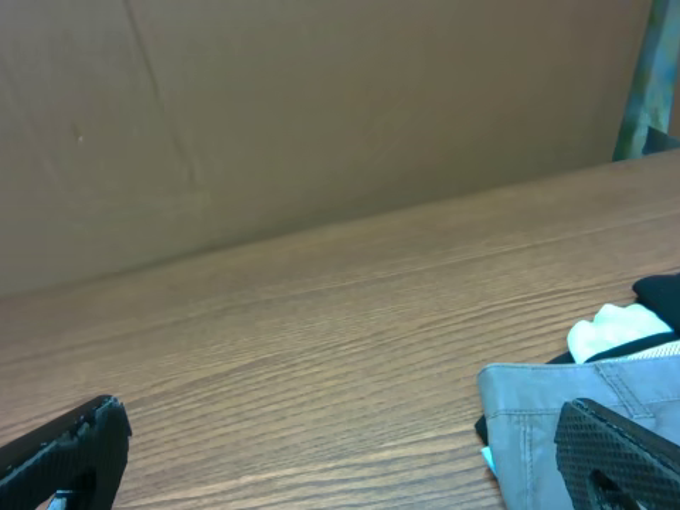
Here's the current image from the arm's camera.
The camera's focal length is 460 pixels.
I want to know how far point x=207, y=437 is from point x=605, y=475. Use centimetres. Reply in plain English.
The distance separating point x=207, y=437 and point x=605, y=475 is roughly 31.5 centimetres.
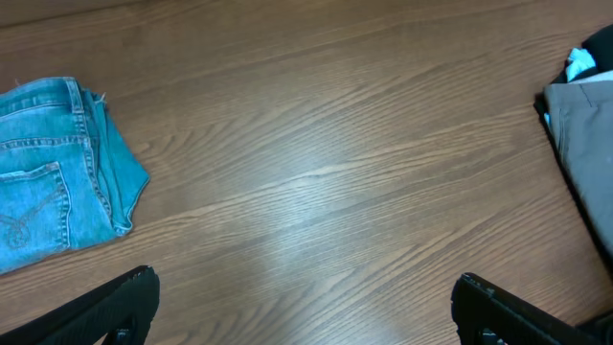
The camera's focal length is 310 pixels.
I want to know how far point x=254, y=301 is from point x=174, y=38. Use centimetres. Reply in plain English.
The distance separating point x=254, y=301 and point x=174, y=38 is roughly 44.6 centimetres.
